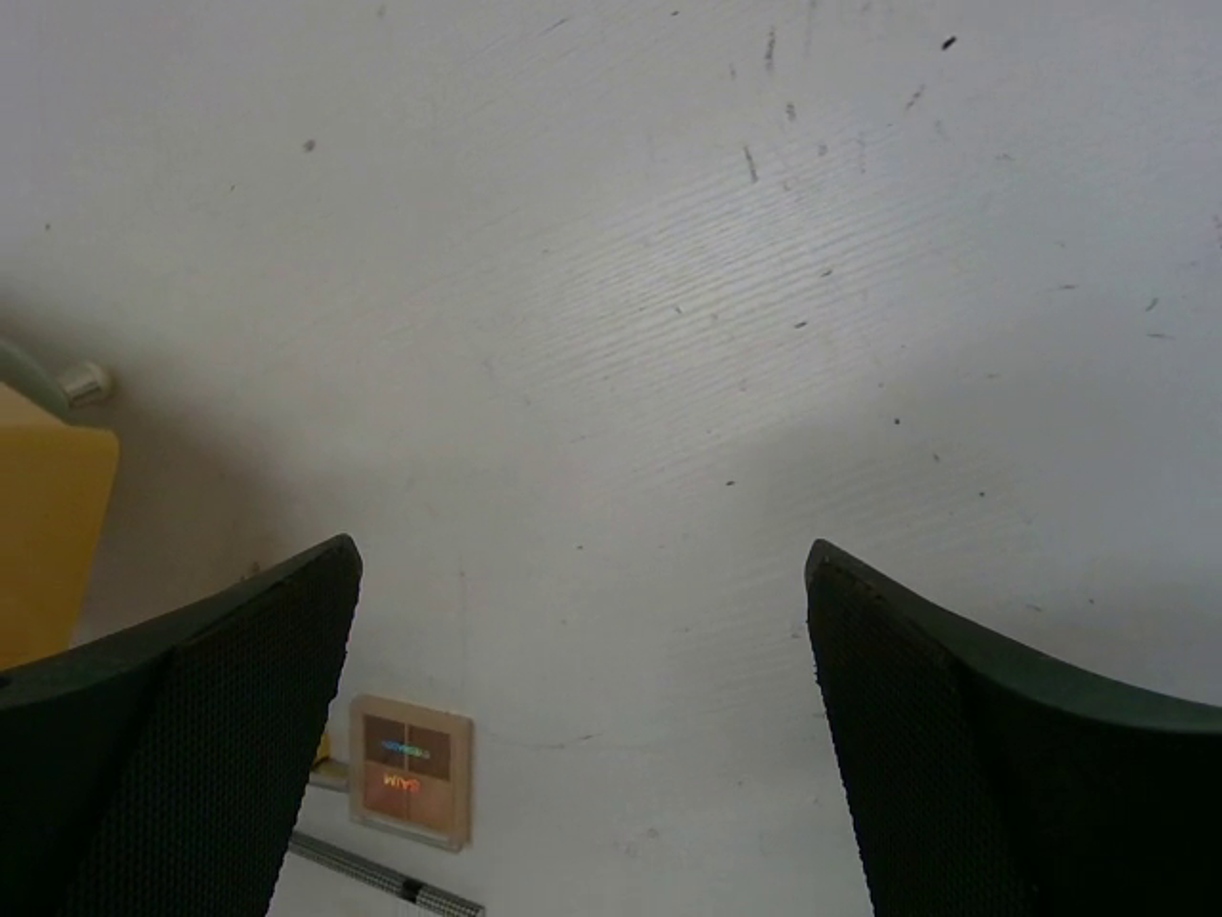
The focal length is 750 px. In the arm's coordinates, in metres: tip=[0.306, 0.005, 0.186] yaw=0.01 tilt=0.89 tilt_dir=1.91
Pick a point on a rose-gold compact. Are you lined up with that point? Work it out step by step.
Rose-gold compact: at (409, 770)
Where the gripper would land if lowered vertically: (753, 488)
Gap right in the image ≈ -0.173 m
Gap up in the image ≈ -0.151 m
Image right, in the arm's axes = (cos(yaw), sin(yaw)) = (cos(0.01), sin(0.01)) = (1.000, 0.010)
Image up, in the arm's axes = (-sin(yaw), cos(yaw)) = (-0.010, 1.000)
Move = gap right × image right + gap up × image up = -0.173 × (1.000, 0.010) + (-0.151) × (-0.010, 1.000) = (-0.171, -0.153) m
Target = tip + move = (0.306, 0.005) + (-0.171, -0.153) = (0.135, -0.148) m
Distance to move = √((-0.171)² + (-0.153)²) = 0.229 m
Lined up (within 0.02 m)? 0.229 ≥ 0.02, so no
